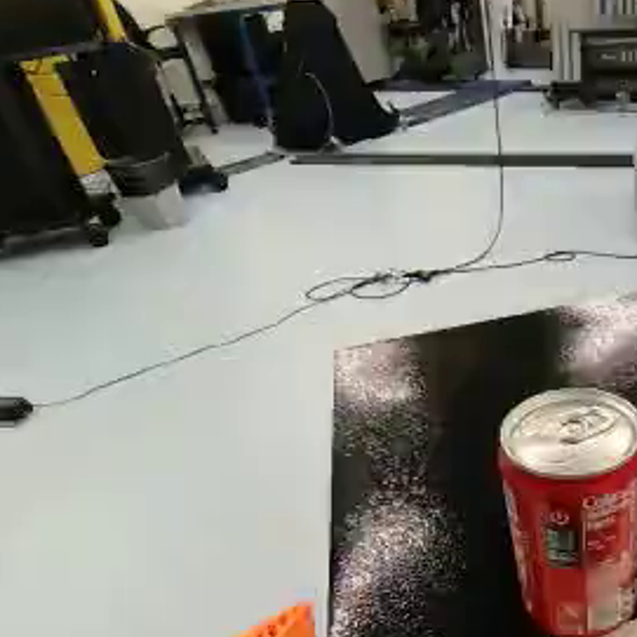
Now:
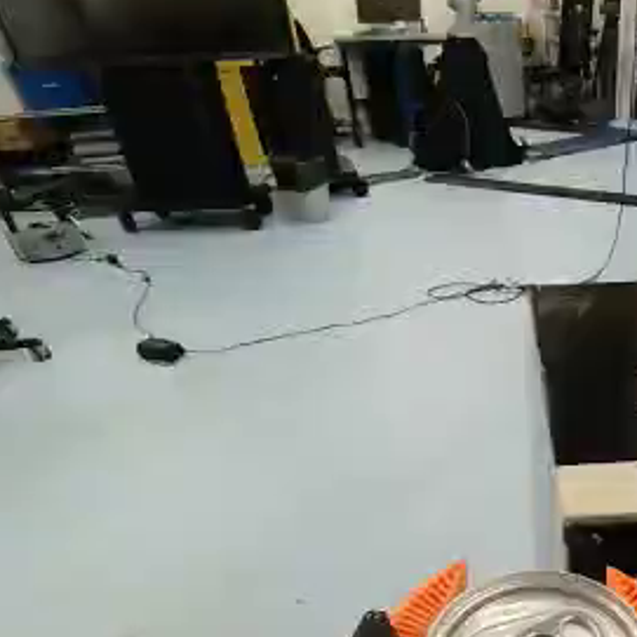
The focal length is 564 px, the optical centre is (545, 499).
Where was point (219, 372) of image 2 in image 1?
[75, 423]
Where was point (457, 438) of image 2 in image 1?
hidden
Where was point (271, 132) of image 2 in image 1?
[103, 133]
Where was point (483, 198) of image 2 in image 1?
[355, 176]
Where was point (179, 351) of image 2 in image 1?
[25, 407]
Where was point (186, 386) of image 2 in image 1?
[38, 445]
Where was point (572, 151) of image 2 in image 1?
[447, 112]
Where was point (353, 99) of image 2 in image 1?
[198, 81]
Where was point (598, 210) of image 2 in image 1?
[479, 175]
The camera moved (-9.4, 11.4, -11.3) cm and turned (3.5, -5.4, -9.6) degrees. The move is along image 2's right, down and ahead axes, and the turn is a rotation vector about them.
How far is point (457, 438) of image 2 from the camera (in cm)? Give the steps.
In image 1: hidden, so can't triangulate
Depth by eye ≈ 178.9 cm
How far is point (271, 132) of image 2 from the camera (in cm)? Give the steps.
In image 1: (103, 133)
Lens distortion: too large to triangulate
Depth by eye ≈ 410.7 cm
